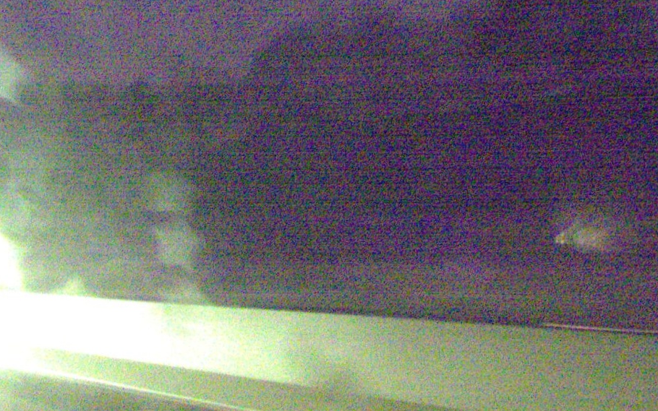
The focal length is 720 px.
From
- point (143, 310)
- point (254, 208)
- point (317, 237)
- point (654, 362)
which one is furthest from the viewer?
point (254, 208)

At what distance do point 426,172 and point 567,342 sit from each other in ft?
108

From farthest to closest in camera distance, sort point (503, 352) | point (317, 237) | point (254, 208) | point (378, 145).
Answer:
1. point (378, 145)
2. point (254, 208)
3. point (317, 237)
4. point (503, 352)

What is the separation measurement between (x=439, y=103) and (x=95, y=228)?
25857mm

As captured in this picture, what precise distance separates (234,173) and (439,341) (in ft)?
133

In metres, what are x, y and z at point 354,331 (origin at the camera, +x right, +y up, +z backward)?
(0.19, -0.97, -5.74)

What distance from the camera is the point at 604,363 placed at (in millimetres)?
4751

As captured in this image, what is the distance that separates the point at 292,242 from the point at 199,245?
6900 mm

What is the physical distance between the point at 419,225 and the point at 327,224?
5.23m

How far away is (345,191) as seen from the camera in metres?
39.3

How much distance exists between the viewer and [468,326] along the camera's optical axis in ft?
17.2

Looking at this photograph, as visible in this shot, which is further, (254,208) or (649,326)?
(254,208)

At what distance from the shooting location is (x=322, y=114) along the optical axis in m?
64.9

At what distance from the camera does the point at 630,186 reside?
3202cm

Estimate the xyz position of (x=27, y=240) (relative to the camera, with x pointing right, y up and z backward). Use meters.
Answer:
(-23.60, -2.63, -53.67)

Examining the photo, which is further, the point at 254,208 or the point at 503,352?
the point at 254,208

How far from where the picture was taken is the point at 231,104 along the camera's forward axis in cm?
4277

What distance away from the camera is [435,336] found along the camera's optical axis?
5.40 m

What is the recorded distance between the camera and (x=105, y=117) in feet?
182

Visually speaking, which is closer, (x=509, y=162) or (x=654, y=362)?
(x=654, y=362)

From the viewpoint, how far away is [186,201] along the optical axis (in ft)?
156

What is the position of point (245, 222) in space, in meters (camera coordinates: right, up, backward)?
(-4.94, -1.00, -41.97)

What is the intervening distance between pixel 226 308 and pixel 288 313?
0.69m
